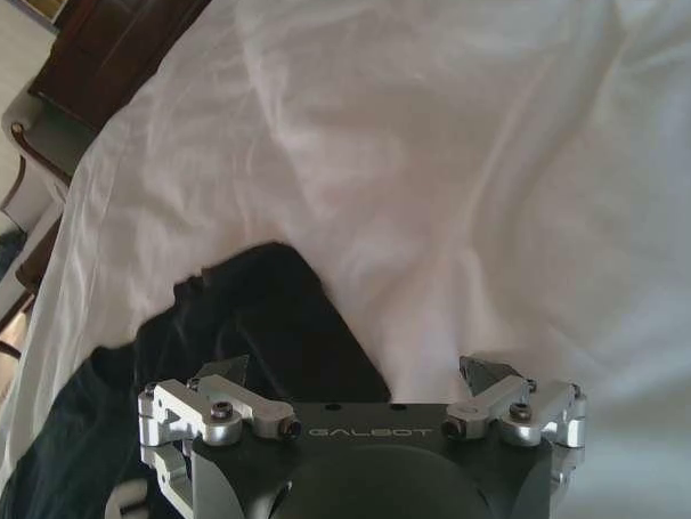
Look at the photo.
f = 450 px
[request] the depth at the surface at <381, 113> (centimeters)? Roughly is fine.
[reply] around 38cm
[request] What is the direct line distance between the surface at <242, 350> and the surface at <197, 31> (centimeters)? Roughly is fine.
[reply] around 102cm
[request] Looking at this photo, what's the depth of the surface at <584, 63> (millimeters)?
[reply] around 257mm
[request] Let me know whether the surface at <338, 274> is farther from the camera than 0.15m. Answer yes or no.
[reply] yes
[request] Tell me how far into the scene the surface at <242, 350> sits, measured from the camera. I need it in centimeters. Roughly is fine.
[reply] around 32cm
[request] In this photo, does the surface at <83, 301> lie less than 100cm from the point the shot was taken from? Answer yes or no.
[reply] yes
